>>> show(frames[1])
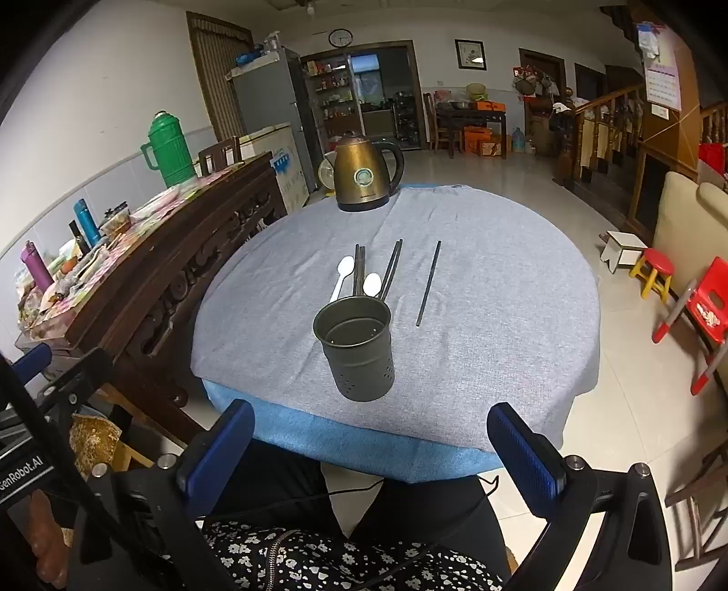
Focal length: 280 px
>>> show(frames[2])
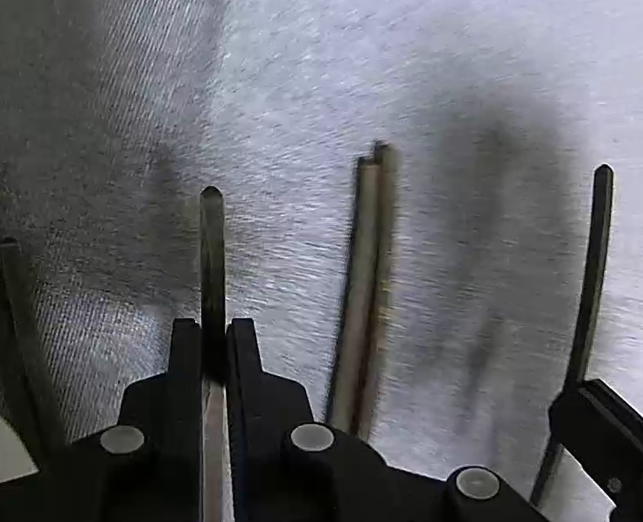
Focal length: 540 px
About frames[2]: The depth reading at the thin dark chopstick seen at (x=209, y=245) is 11.5cm.
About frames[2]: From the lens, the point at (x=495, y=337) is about 17.0cm away.
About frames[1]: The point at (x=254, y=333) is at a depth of 45.2cm.
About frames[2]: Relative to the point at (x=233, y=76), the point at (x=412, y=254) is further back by 2.1cm.
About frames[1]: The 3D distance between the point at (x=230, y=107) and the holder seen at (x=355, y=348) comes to 312.7cm.
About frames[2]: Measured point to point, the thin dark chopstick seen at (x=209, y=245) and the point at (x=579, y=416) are 12.2cm apart.
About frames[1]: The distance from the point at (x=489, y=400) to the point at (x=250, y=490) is 33.4cm.
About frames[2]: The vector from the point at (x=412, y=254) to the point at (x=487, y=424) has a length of 6.5cm.
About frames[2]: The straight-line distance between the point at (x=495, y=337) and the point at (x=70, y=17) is 15.9cm.
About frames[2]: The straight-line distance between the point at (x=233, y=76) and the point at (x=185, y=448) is 9.6cm.
